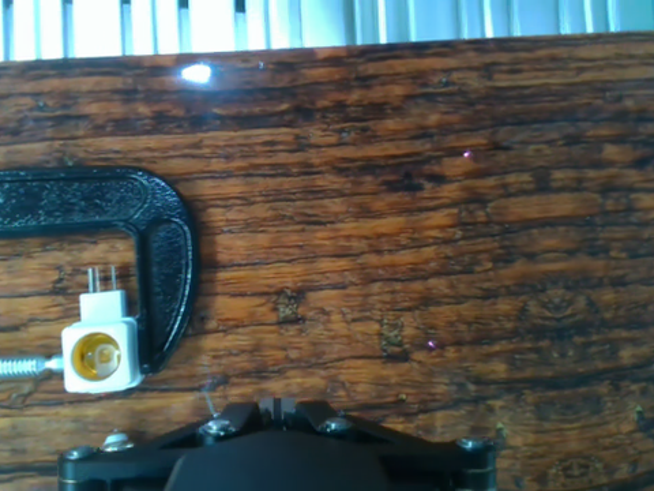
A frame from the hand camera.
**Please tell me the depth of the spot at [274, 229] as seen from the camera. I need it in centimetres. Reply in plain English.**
About 43 centimetres from the camera.

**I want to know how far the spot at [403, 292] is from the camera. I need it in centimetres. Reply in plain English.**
It's roughly 45 centimetres from the lens.

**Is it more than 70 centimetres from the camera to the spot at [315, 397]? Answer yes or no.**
no

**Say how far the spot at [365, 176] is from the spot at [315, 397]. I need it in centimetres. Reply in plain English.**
16 centimetres

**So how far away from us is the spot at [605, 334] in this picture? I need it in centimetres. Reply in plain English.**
Around 47 centimetres.

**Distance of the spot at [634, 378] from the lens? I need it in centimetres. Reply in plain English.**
Somewhere near 47 centimetres.

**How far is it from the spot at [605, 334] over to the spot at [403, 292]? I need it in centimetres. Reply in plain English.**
roughly 15 centimetres

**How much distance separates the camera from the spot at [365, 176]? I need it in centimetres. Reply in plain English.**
Its depth is about 45 centimetres.

